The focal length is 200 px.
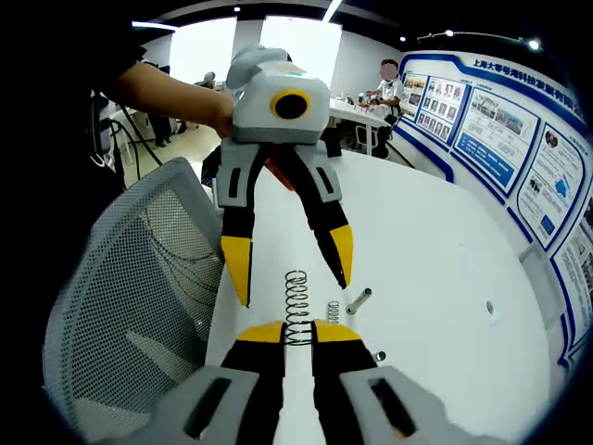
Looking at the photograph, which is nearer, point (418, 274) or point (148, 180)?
point (148, 180)

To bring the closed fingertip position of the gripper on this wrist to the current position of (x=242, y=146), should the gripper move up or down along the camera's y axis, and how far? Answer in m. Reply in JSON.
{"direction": "up", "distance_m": 0.129}

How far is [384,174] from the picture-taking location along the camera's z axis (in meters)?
0.637

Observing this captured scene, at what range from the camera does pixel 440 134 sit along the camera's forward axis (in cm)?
217.5

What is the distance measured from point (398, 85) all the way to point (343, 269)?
2.731 metres

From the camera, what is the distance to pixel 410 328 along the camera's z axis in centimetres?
24.6

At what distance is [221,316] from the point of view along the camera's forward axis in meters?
0.226

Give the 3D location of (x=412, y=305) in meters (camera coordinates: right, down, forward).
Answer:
(0.194, 0.130, 0.279)

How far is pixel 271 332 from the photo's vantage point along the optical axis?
0.296 feet

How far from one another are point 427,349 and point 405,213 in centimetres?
35.7

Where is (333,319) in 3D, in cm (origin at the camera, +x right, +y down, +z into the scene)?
(4.6, 12.3, 24.7)

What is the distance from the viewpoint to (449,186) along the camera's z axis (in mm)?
759

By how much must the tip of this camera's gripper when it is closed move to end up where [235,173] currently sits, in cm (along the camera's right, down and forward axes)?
(-5.3, -10.4, 1.3)

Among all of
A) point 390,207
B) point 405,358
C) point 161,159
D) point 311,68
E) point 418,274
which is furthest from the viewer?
point 311,68

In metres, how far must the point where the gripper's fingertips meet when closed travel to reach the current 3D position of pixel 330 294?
0.163

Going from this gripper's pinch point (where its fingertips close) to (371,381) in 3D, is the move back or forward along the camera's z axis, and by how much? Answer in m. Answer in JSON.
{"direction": "back", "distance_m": 0.079}

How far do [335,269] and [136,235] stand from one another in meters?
0.228

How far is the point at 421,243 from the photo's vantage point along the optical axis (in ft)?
1.308

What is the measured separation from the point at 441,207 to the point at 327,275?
55.2 centimetres

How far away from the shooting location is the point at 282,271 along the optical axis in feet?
0.970

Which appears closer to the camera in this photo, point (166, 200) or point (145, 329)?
point (145, 329)

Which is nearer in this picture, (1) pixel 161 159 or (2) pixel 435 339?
(2) pixel 435 339

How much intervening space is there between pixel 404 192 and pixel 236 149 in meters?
0.583

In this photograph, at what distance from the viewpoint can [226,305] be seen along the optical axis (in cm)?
23.8

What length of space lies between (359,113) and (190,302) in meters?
2.308

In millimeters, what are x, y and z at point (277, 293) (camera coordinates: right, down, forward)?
(-32, 91, 267)

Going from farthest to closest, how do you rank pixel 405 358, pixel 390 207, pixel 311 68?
pixel 311 68 > pixel 390 207 > pixel 405 358
